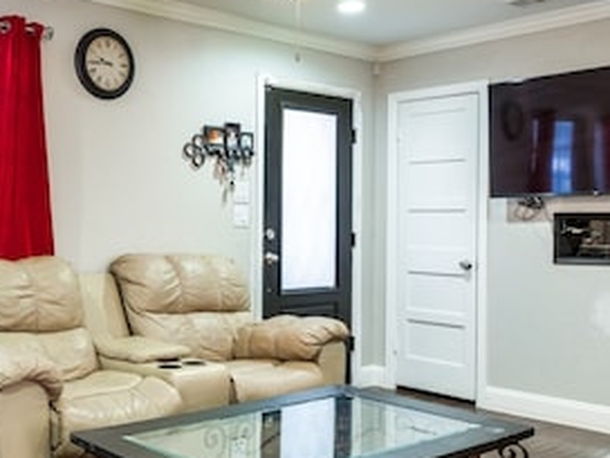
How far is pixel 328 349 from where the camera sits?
4.19m

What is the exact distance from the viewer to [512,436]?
2815 millimetres

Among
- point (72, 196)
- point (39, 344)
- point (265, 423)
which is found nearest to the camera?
point (265, 423)

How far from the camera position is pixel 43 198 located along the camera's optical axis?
3.91m

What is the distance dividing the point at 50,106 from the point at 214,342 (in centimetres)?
159

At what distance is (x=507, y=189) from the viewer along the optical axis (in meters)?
5.50

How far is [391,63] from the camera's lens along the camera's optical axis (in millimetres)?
6174

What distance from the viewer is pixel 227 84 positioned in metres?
5.08

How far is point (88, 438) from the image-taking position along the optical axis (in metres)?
2.44

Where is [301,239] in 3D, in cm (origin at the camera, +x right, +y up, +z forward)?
(-5, -7, 562)

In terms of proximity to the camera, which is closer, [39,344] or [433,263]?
[39,344]

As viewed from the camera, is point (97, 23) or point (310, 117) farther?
point (310, 117)

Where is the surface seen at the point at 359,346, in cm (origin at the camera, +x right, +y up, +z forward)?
(38, -89, 604)

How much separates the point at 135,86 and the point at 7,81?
0.91 m

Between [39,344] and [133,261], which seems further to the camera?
[133,261]

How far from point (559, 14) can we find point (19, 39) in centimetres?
337

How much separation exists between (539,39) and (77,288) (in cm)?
345

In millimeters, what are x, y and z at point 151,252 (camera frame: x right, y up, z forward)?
(-932, -142, 4605)

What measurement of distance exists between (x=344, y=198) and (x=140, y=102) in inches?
76.1

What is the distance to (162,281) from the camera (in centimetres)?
428

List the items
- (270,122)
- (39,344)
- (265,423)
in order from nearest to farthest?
(265,423), (39,344), (270,122)

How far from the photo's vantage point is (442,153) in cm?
589

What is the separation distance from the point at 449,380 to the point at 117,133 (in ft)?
9.82
